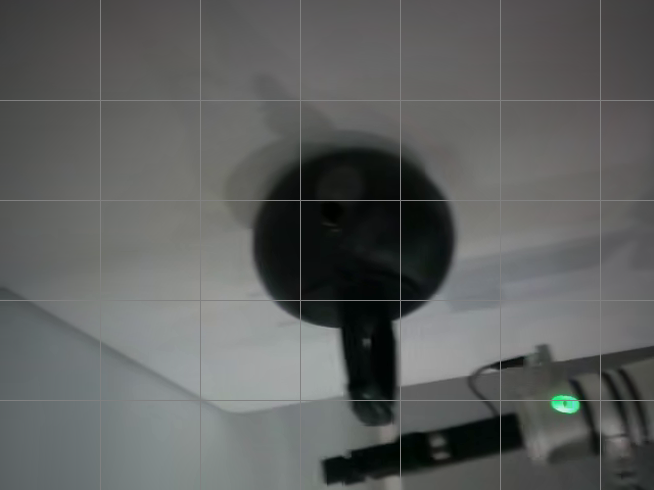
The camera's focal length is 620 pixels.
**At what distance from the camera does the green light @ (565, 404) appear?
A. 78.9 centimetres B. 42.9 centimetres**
B

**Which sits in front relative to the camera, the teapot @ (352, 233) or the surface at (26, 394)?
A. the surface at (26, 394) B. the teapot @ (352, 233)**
B

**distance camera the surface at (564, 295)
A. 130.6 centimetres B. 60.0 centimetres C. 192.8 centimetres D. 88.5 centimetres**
B

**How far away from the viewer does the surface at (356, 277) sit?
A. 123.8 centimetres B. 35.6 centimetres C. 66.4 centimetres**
B

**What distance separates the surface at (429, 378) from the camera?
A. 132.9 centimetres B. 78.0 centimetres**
B

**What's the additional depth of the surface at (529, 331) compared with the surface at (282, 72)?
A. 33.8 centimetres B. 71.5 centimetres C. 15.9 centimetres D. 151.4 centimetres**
A

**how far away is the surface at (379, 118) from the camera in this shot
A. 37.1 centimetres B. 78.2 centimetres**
A

